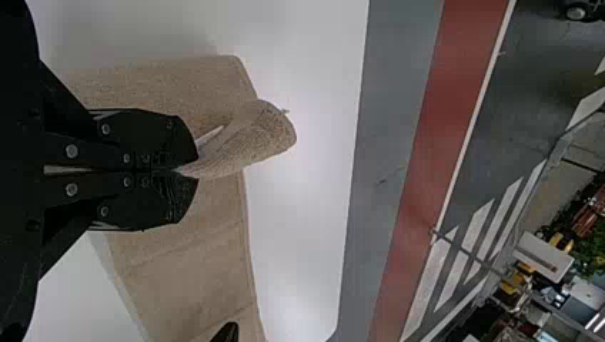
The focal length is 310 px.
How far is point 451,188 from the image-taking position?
3230 millimetres

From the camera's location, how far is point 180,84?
0.31 m

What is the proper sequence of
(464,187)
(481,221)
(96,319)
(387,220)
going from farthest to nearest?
1. (481,221)
2. (464,187)
3. (387,220)
4. (96,319)

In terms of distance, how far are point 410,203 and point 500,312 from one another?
24.946ft

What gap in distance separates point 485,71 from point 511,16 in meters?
0.43

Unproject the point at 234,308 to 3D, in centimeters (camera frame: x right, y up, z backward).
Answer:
(-11.2, -22.9, -50.7)

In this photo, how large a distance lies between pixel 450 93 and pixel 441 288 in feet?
12.21

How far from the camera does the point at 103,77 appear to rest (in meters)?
0.28

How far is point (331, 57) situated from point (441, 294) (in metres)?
5.59

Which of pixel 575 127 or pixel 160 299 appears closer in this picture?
pixel 160 299

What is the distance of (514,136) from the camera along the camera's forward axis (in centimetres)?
378.0

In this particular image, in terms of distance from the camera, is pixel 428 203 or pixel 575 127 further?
pixel 575 127

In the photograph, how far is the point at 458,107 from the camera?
2.52 m

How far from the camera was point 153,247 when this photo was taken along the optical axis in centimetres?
35.6

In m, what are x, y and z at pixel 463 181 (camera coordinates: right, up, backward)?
(1.761, -0.132, -3.378)

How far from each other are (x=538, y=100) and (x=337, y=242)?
432.7 cm

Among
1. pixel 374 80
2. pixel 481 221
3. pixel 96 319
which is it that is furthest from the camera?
pixel 481 221

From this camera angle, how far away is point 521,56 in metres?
2.85

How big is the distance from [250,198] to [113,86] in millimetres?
227

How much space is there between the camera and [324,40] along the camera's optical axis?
15.75 inches

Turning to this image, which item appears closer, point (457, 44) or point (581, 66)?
point (457, 44)

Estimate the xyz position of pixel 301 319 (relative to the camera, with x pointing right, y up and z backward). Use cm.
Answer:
(-0.2, -34.2, -70.0)

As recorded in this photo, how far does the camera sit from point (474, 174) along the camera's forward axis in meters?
3.49
